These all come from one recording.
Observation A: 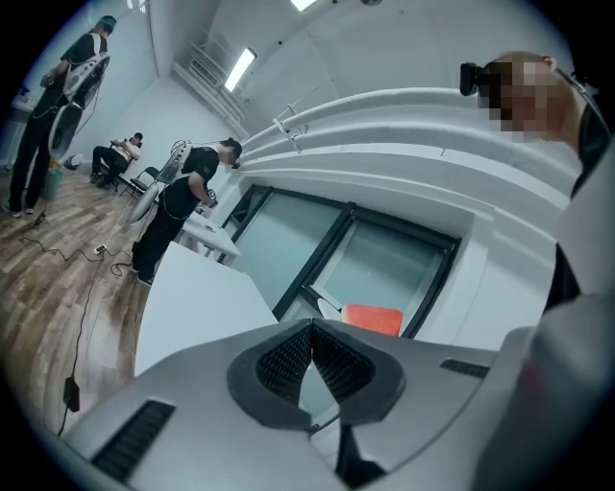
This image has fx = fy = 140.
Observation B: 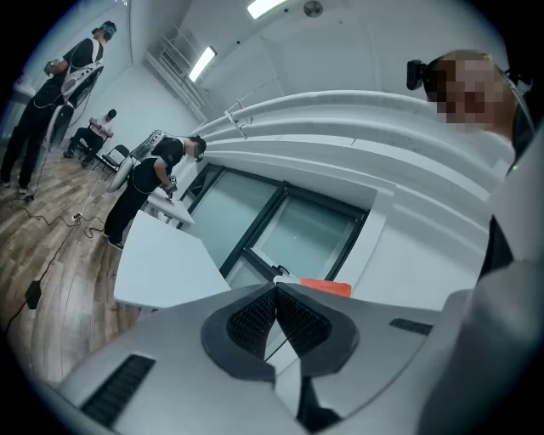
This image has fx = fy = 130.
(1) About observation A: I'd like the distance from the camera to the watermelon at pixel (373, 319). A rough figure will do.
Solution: 159mm
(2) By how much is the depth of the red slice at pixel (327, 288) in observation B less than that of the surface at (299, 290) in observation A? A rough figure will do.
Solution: 1046mm
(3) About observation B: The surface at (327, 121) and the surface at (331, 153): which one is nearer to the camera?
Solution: the surface at (327, 121)
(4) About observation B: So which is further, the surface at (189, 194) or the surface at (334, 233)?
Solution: the surface at (189, 194)
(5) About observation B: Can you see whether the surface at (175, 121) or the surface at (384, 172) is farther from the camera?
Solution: the surface at (175, 121)
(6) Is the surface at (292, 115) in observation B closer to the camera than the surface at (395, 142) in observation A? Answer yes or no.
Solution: no
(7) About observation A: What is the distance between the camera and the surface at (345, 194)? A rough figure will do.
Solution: 1247mm
